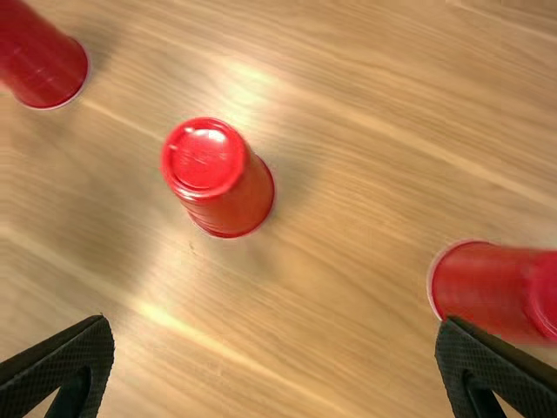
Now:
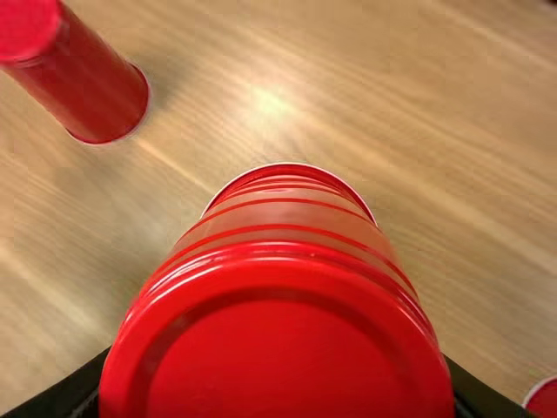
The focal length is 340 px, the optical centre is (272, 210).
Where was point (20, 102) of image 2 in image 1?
out of view
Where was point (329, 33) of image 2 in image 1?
out of view
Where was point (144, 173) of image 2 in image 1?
[92, 127]
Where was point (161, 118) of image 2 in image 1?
[101, 79]
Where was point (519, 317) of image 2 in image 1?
[421, 200]
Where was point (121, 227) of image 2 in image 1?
[77, 175]
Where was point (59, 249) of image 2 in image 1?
[24, 201]
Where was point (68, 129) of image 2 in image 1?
[19, 98]
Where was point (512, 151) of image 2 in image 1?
[403, 66]
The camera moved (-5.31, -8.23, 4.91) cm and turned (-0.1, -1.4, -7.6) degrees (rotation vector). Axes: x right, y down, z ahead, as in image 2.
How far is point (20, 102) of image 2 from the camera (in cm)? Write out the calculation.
Same point in image 1: out of view, so can't triangulate
Depth by eye ~ 35.2 cm
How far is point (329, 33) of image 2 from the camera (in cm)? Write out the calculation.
Same point in image 1: out of view, so can't triangulate
Depth by eye ~ 34.6 cm
